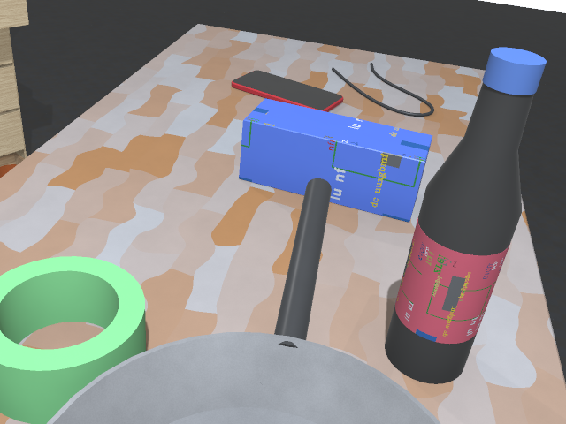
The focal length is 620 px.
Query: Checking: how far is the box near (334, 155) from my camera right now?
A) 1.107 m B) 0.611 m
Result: B) 0.611 m
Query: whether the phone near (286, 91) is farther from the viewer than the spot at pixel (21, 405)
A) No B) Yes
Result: B) Yes
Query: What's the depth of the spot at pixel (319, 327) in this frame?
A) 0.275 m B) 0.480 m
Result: B) 0.480 m
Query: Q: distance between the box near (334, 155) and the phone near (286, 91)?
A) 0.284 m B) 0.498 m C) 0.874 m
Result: A) 0.284 m
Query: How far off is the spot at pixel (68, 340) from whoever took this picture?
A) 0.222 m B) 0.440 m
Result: B) 0.440 m
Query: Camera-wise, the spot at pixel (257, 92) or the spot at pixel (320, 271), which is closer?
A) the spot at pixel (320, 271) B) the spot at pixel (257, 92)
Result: A) the spot at pixel (320, 271)
